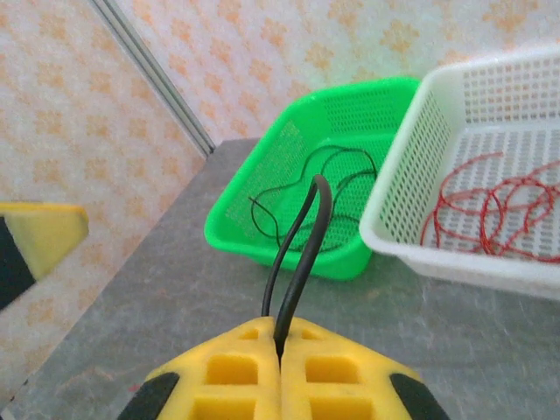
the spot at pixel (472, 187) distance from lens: 46.0 cm
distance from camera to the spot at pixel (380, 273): 44.2 cm
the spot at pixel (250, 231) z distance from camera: 56.6 cm
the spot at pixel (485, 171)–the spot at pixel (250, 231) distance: 35.7 cm
